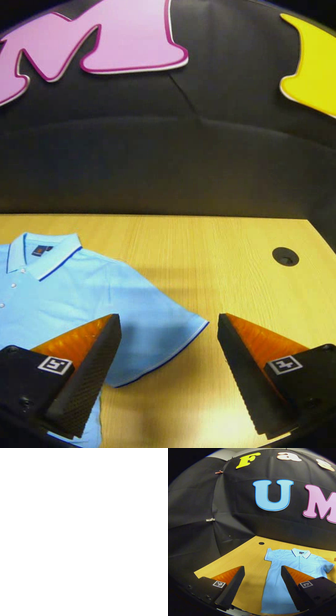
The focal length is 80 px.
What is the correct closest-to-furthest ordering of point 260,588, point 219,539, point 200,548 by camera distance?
1. point 260,588
2. point 200,548
3. point 219,539

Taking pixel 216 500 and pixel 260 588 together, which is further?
pixel 216 500

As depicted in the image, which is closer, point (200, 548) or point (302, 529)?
point (302, 529)

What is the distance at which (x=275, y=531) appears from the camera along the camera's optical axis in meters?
0.65

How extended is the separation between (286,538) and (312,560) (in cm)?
32.4

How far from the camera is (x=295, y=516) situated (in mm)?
489

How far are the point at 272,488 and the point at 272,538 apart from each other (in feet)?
1.71

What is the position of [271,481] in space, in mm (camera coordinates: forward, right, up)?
(451, 133, 452)

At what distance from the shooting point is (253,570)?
0.35 m

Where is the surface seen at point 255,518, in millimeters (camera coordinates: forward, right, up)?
(678, 33, 143)

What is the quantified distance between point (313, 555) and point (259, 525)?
22.51 inches

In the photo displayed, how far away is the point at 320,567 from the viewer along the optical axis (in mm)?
277

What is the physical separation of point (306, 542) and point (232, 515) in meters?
0.79

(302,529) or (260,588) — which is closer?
(260,588)

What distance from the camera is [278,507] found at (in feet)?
1.71

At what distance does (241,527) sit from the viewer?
79.5 centimetres

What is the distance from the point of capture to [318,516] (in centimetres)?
37.9

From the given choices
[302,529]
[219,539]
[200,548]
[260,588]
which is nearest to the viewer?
[260,588]

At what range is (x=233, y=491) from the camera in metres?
0.65

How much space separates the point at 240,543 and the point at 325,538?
897 millimetres

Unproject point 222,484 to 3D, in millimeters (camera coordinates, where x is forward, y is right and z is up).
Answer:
(638, -363, 605)

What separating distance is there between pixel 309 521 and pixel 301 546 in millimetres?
279

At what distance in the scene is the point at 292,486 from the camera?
38.6 centimetres
